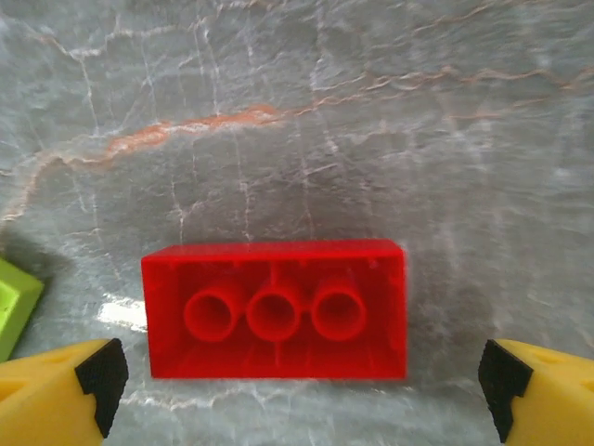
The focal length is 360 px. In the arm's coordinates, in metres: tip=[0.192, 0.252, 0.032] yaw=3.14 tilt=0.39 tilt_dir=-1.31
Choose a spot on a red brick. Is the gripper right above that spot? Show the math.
Red brick: at (275, 308)
Where the gripper would land: (302, 356)
Offset right in the image ≈ -0.007 m
Offset up in the image ≈ 0.011 m
Image right, in the arm's axes = (cos(yaw), sin(yaw)) = (cos(3.14), sin(3.14)) = (-1.000, 0.002)
Image up, in the arm's axes = (-sin(yaw), cos(yaw)) = (-0.002, -1.000)
Move = offset right × image right + offset up × image up = -0.007 × (-1.000, 0.002) + 0.011 × (-0.002, -1.000) = (0.007, -0.011) m
Target = tip + move = (0.192, 0.252) + (0.007, -0.011) = (0.199, 0.241) m
Distance to move = √(0.007² + (-0.011)²) = 0.013 m
Lined up (within 0.02 m)? 0.013 < 0.02, so yes
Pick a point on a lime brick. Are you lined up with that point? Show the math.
Lime brick: at (17, 303)
Where the gripper would land: (302, 356)
Offset right in the image ≈ -0.083 m
Offset up in the image ≈ 0.011 m
Image right, in the arm's axes = (cos(yaw), sin(yaw)) = (cos(3.14), sin(3.14)) = (-1.000, 0.002)
Image up, in the arm's axes = (-sin(yaw), cos(yaw)) = (-0.002, -1.000)
Move = offset right × image right + offset up × image up = -0.083 × (-1.000, 0.002) + 0.011 × (-0.002, -1.000) = (0.083, -0.011) m
Target = tip + move = (0.192, 0.252) + (0.083, -0.011) = (0.275, 0.241) m
Distance to move = √(0.083² + (-0.011)²) = 0.084 m
Lined up (within 0.02 m)? 0.084 ≥ 0.02, so no
